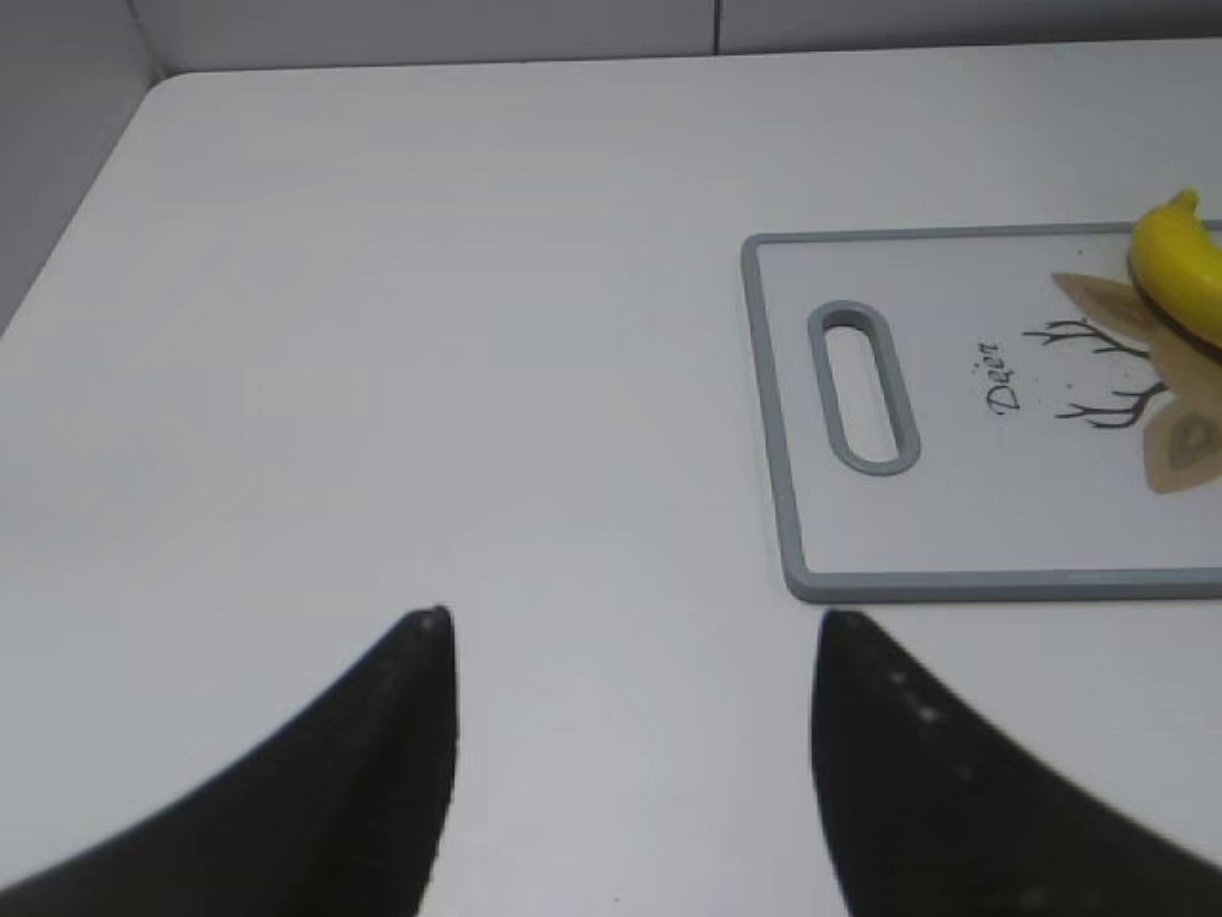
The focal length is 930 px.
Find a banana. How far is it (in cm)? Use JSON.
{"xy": [1173, 253], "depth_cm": 45.4}
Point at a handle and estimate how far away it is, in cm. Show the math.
Location: (842, 314)
Opposite edges: (822, 399), (901, 377)
Span in the image = √((901 − 822)² + (399 − 377)²) = 82 px
Physical span ≈ 4.0 cm
Distance = focal length × physical span / span in the image = 930 × 4.0 / 82 = 45.4 cm
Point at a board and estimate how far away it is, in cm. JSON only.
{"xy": [1045, 415], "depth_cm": 42.7}
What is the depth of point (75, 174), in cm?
55.9
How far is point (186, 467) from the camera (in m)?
0.430
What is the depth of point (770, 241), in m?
0.511
